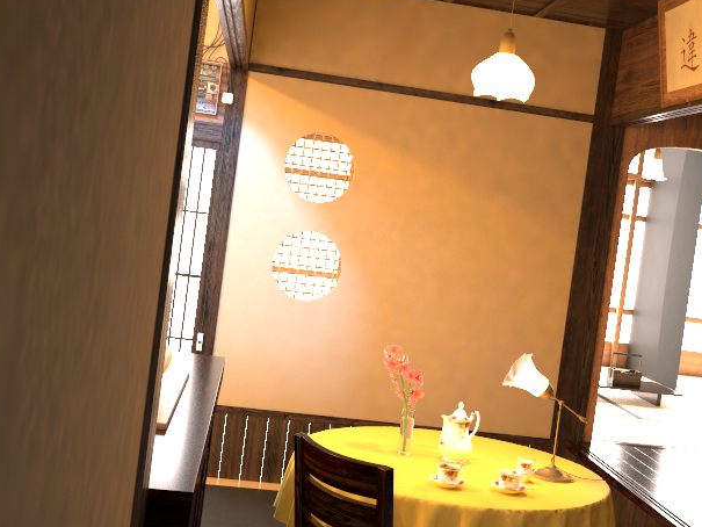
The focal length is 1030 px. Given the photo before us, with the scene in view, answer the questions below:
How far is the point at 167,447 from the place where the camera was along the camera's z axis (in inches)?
113

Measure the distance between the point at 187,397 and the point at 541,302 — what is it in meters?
3.29

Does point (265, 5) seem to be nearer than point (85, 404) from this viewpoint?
No

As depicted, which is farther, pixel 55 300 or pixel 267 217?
pixel 267 217

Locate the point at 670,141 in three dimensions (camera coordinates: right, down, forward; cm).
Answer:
(202, -77, 639)

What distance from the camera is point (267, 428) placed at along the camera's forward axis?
247 inches

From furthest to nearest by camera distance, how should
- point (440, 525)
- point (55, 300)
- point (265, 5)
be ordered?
point (265, 5) > point (440, 525) > point (55, 300)

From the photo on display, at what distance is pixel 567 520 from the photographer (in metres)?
3.79

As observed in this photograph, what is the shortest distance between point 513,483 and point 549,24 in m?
3.38

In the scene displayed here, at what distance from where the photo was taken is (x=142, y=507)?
233 centimetres

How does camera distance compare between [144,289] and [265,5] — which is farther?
[265,5]

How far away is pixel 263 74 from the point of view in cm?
615

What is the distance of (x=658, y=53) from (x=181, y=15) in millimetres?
4299

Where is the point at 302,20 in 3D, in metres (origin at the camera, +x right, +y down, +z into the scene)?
(-0.29, -1.45, 6.16)

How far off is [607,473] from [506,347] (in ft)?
3.51

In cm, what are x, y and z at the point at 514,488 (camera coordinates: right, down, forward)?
(62, 86, 390)

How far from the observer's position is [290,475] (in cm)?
417

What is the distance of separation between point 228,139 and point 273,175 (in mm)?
339

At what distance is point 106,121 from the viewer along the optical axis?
123 centimetres

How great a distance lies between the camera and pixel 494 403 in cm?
639

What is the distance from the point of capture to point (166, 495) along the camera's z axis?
245 cm

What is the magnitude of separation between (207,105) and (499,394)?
8.22 ft

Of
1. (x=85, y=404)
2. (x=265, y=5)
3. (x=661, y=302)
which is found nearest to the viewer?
(x=85, y=404)
